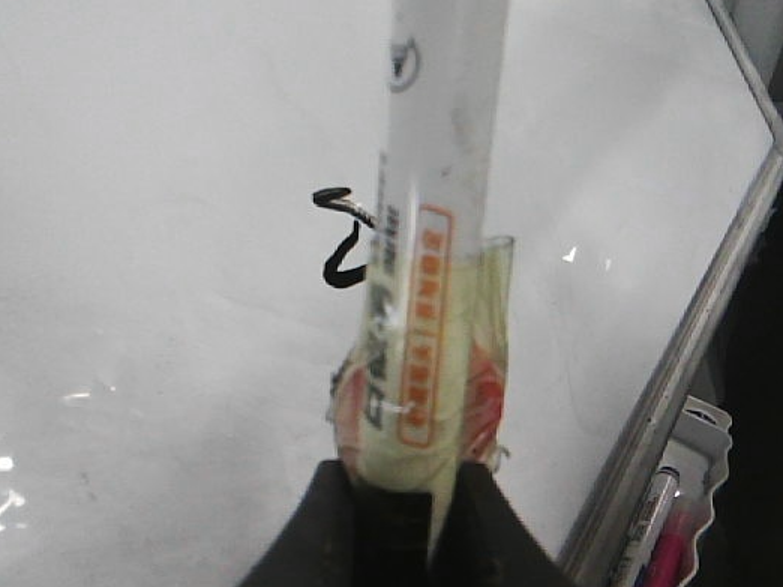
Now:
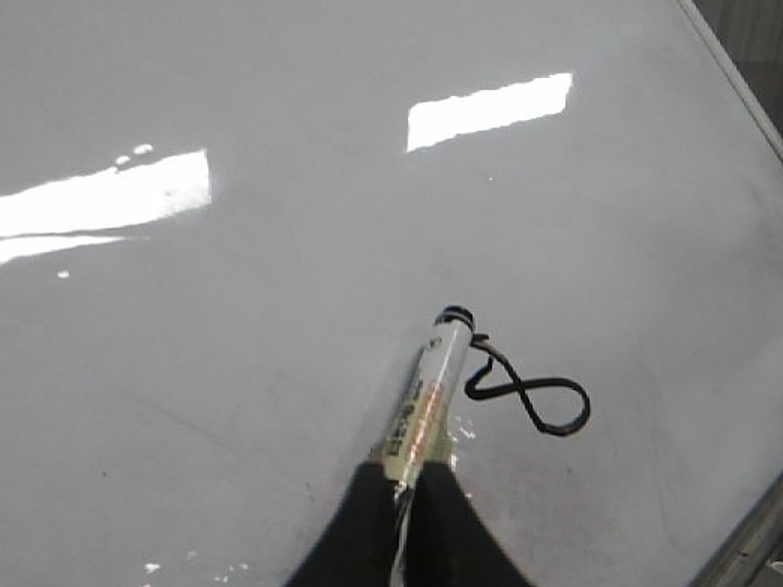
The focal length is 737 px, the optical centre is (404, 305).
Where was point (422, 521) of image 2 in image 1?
on the gripper
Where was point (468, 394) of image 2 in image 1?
[327, 278]
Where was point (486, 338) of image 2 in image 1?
[351, 198]
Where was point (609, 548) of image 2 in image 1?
[518, 452]
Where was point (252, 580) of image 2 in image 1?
out of view
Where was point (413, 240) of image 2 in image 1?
[229, 52]
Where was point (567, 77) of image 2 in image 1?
out of view
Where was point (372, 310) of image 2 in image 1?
[171, 171]
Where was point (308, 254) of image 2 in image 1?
[42, 82]
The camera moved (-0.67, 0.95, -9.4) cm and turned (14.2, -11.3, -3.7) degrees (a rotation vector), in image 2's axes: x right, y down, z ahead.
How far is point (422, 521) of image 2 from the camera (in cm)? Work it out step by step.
Match in image 1: it moves with the camera, so can't triangulate
Depth by eye ≈ 9.4 cm
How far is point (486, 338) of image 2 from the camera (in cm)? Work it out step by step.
Match in image 1: (351, 198)
Lens distortion: small
Corrected for the turn = (351, 198) rotated by (-14.2, 11.3, 3.7) degrees = (499, 384)
Disparity in y = 384 - 338 = 46 px
Pixels from centre = 384 - 305 = 79 px
Depth = (focal length · move down - pixels from centre · move ahead) / disparity = (737 · 0.95 - 79 · (-9.4)) / 46 = (700.15 - (-742.6)) / 46 = 1442.75 / 46 = 31.4 cm
